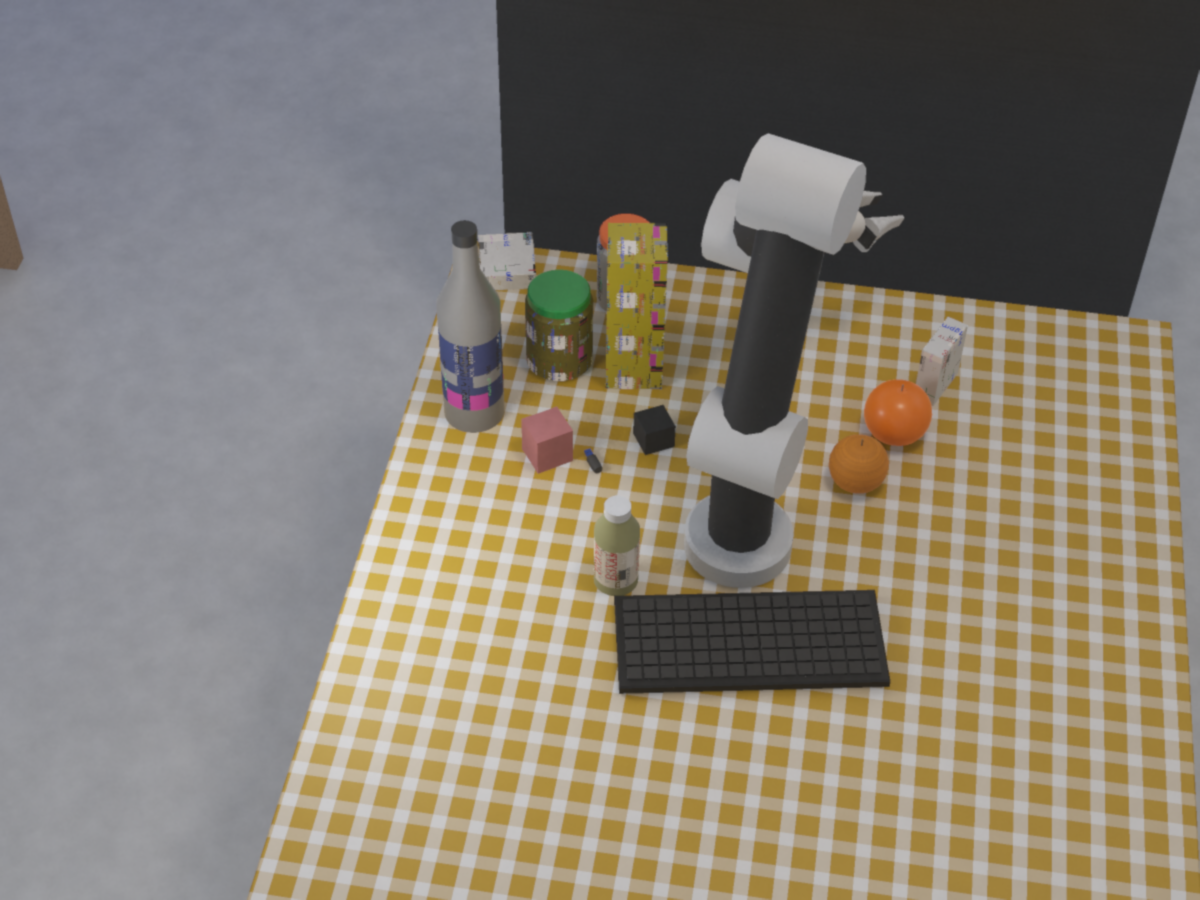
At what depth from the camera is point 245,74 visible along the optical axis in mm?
3970

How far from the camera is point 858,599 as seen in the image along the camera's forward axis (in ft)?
7.237

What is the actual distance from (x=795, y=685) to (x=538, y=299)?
0.590 m

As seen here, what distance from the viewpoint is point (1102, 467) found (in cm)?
237.0

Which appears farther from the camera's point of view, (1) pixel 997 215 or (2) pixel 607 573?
(1) pixel 997 215

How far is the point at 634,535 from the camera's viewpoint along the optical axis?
216.6cm

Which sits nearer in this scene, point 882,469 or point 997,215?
point 882,469

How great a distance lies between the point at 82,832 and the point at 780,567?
3.800ft

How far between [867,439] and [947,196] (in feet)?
2.265

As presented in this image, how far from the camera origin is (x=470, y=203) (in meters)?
3.701

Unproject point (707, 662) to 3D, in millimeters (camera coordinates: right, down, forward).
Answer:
(120, 236, 2144)

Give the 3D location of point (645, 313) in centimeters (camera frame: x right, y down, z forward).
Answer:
(5.6, -16.7, 235.6)

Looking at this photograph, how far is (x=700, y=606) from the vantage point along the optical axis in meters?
2.197

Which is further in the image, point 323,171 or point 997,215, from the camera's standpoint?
point 323,171

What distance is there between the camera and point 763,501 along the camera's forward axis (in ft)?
7.123

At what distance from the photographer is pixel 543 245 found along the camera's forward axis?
3066 millimetres

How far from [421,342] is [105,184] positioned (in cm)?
77.0
